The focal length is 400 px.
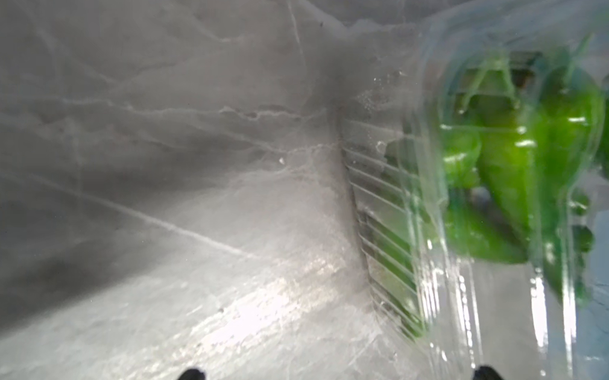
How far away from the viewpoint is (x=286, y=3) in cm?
12.3

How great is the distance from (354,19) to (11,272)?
118 millimetres

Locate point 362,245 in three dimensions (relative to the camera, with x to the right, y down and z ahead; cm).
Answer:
(2.3, 2.0, 15.8)

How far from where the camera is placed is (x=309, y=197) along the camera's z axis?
142 mm

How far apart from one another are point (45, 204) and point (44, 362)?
0.131 ft

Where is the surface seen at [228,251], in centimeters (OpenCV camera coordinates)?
(-2.3, 1.8, 13.3)

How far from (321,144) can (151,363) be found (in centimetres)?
8.2

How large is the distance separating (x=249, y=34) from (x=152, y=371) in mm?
99

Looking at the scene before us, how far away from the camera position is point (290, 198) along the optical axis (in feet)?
0.457

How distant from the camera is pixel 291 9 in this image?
0.409 ft

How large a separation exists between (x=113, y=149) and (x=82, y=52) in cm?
2.3

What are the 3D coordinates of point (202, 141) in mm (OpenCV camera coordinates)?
(-29, -14, 122)

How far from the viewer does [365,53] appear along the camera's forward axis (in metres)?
0.140

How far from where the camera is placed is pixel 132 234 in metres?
0.119

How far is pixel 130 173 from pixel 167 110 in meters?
0.019

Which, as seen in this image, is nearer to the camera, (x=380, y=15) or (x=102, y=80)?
(x=102, y=80)

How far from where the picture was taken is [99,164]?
0.365 ft

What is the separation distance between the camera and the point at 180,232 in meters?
0.125

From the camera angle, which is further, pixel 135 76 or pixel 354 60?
pixel 354 60

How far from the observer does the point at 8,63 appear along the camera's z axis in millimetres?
98

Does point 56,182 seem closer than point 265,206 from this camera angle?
Yes
